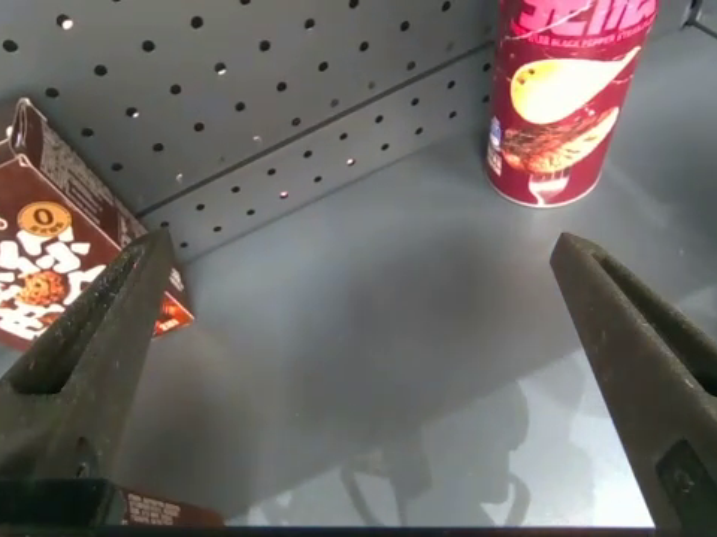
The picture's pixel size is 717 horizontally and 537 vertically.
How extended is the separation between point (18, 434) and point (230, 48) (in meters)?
0.210

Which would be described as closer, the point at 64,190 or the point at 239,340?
the point at 64,190

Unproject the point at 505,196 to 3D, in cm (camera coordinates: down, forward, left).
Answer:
(-4.3, 30.0, -8.6)

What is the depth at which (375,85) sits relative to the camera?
282 mm

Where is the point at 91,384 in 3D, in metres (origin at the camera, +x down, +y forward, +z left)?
(0.019, 0.079, 0.044)

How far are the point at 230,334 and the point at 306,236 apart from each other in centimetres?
8.0

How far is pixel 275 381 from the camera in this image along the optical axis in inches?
10.81

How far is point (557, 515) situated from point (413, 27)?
247mm

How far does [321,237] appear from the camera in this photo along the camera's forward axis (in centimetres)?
32.0

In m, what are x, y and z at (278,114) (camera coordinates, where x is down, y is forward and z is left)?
(-0.085, 0.271, 0.044)

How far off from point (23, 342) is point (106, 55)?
15.9 cm

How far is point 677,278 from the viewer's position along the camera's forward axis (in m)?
0.262

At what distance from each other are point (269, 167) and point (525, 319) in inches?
6.65

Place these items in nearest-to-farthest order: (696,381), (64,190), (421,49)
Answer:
1. (696,381)
2. (64,190)
3. (421,49)

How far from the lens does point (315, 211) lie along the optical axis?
0.331 m

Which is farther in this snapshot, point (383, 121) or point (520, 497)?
point (383, 121)

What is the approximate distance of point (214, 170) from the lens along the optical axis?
281 millimetres

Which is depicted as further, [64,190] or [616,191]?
[616,191]

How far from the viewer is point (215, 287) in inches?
12.34

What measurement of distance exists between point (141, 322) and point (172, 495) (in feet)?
0.614

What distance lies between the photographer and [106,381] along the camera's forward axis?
0.279ft

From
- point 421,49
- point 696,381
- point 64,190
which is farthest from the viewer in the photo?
point 421,49

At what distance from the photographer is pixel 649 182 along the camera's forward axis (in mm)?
291
